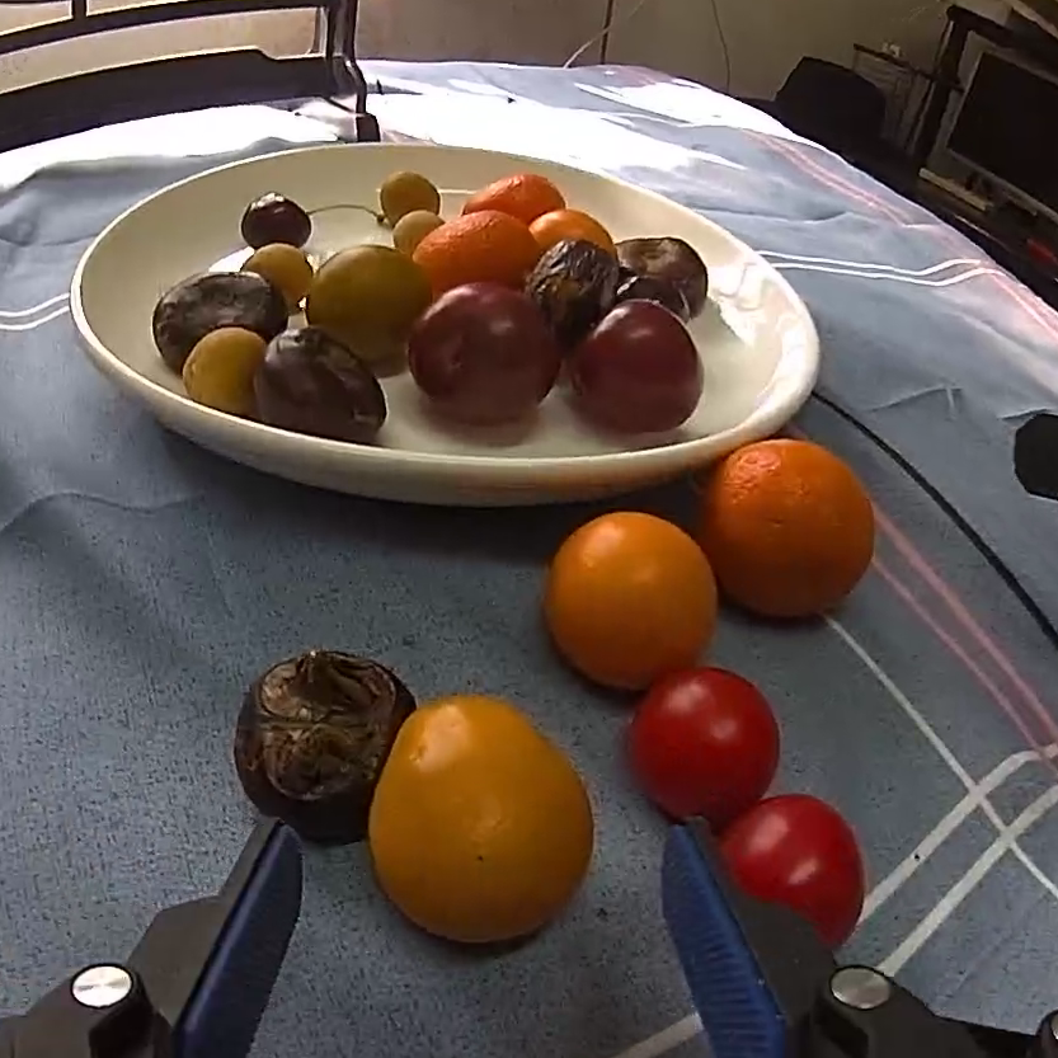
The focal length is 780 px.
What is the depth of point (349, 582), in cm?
18.2
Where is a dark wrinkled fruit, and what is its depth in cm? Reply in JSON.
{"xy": [314, 390], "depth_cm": 18.4}
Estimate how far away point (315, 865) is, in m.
0.14
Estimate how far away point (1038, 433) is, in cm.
15.1
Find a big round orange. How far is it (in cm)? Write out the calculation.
Position in the image: (631, 602)
Opposite edges: (551, 637), (706, 561)
Size in the image = sqrt((706 - 551)^2 + (637 - 561)^2) = 173 px
Physical size: about 3.7 cm
Depth = focal length * physical size / size in the image = 780 * 3.7 / 173 = 16.7 cm
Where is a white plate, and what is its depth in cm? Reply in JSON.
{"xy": [758, 344], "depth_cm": 24.9}
